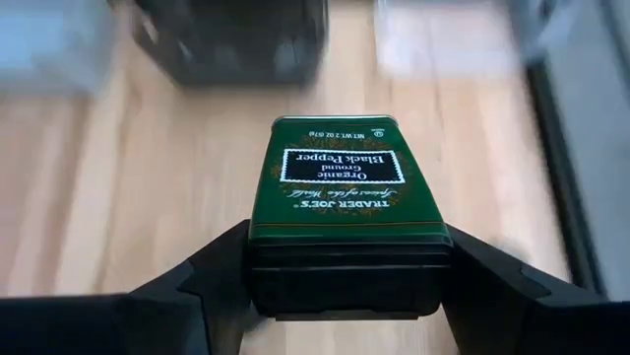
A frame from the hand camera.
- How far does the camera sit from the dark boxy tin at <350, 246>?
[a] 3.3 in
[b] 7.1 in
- a
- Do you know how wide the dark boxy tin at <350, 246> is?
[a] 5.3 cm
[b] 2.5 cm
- a
